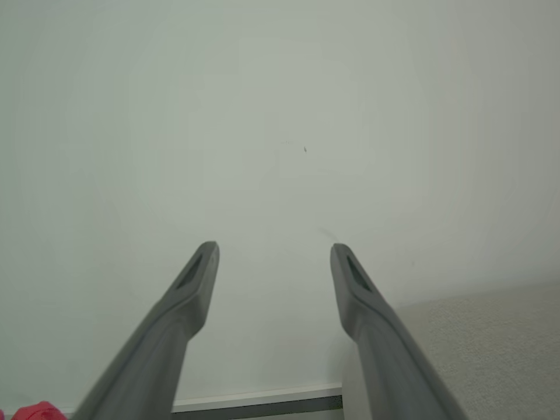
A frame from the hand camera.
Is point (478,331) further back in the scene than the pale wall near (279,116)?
no
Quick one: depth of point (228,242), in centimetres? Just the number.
55.5
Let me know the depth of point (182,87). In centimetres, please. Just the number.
49.7
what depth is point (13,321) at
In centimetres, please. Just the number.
60.5
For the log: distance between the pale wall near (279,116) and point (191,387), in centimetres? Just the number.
63.0
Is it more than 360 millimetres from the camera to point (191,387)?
yes
